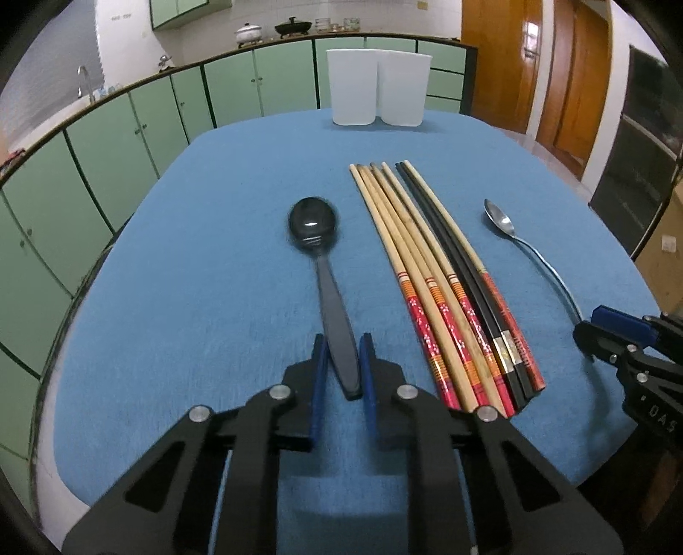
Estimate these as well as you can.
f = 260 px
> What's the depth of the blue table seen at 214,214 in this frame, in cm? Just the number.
20.4
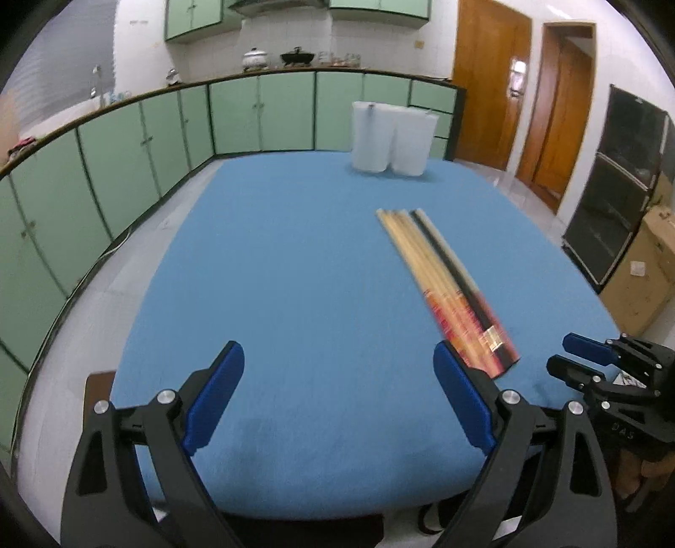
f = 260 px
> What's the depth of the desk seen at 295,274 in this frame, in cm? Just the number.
23.7
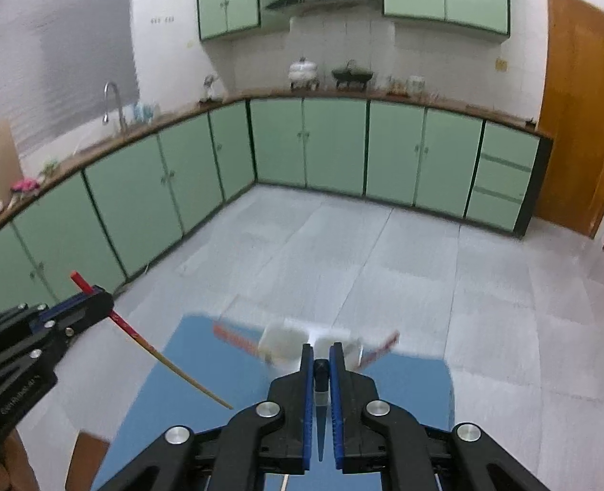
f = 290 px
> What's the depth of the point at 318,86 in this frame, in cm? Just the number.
205.8
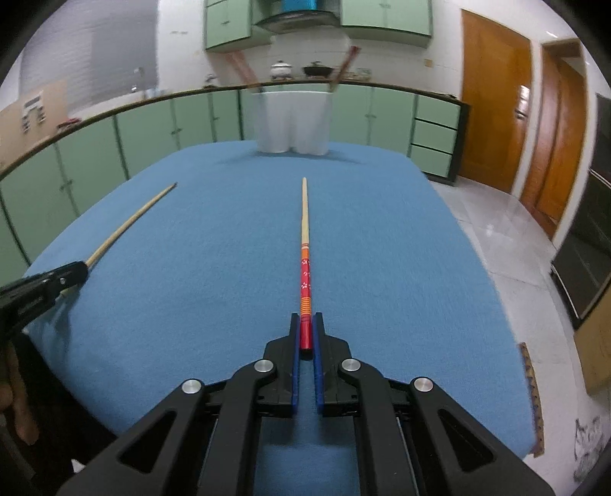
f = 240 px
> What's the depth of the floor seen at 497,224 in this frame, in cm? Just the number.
125.2
